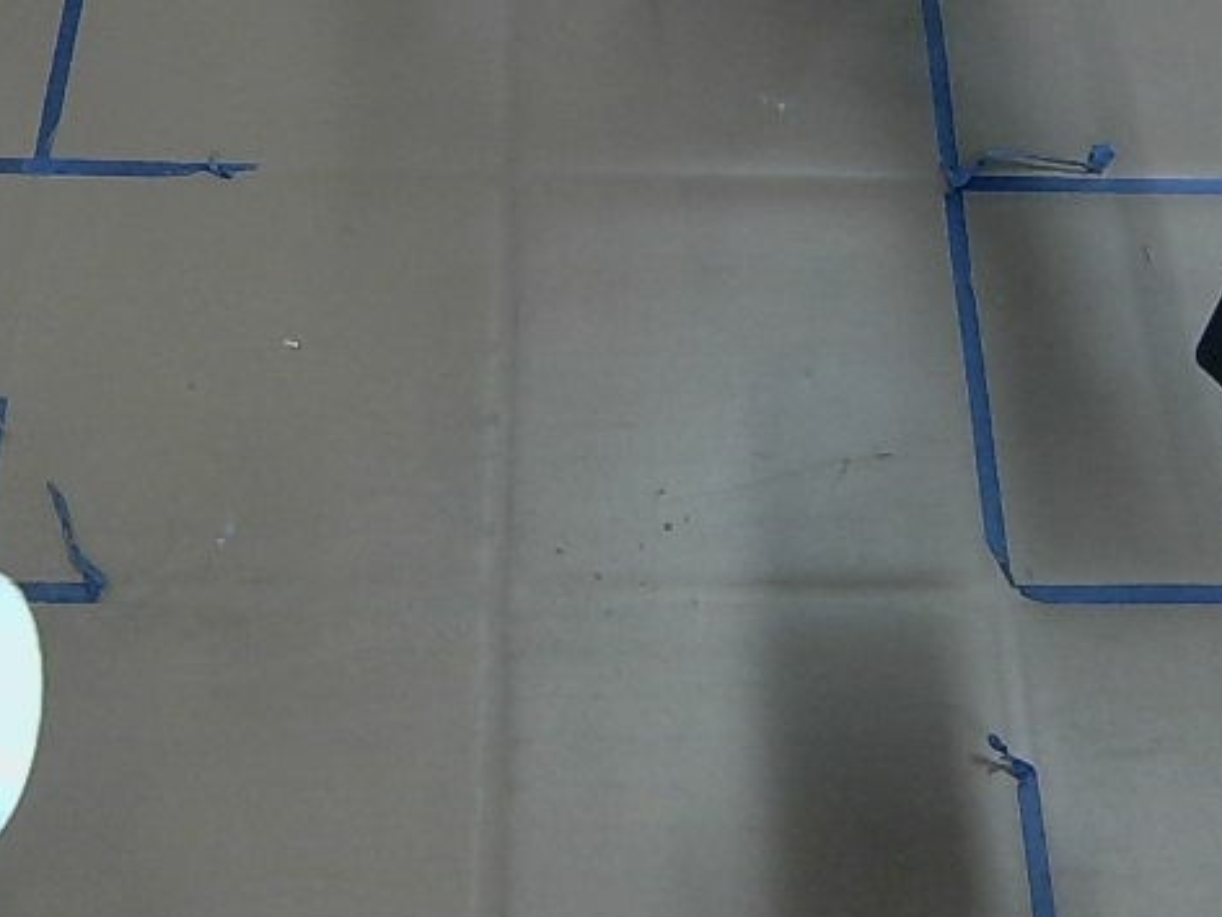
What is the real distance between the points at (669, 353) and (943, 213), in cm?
17.6
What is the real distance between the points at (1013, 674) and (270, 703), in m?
0.34
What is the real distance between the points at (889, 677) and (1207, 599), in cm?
16.3
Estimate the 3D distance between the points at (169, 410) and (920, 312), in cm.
38.6
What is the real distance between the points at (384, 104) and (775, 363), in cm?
26.2
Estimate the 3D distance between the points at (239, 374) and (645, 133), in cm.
25.6
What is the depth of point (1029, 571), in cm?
87.2
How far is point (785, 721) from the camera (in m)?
0.83
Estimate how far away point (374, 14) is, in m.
1.02
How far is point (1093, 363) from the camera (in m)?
0.94
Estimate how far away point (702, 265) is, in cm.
94.7
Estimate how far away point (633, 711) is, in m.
0.83
